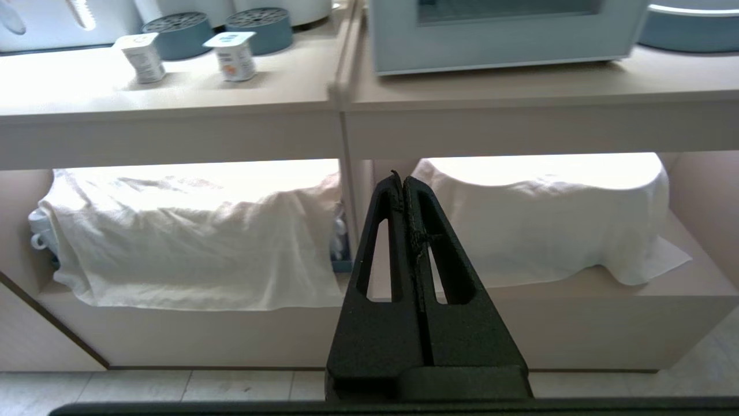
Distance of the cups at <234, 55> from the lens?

Approx. 577 mm.

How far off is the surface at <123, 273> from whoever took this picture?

Approx. 944 mm.

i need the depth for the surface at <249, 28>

Approx. 664 mm.

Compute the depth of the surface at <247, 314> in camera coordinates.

Approx. 937 mm.

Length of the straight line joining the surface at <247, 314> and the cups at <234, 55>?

Approx. 619 mm.

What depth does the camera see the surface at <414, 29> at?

Approx. 523 mm.

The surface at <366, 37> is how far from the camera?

Approx. 700 mm.

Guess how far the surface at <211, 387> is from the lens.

Approx. 1141 mm.

